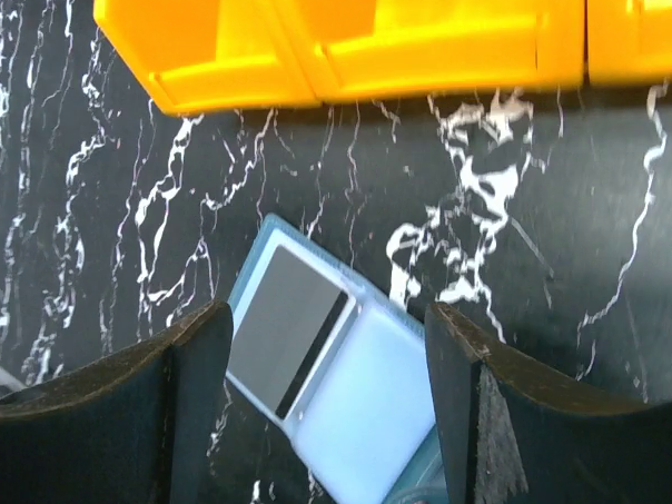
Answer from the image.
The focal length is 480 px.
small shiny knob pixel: Not found
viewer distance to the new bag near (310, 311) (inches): New bag not found
measured depth of the holder near (378, 396) (inches): 9
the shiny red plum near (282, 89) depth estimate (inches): Shiny red plum not visible
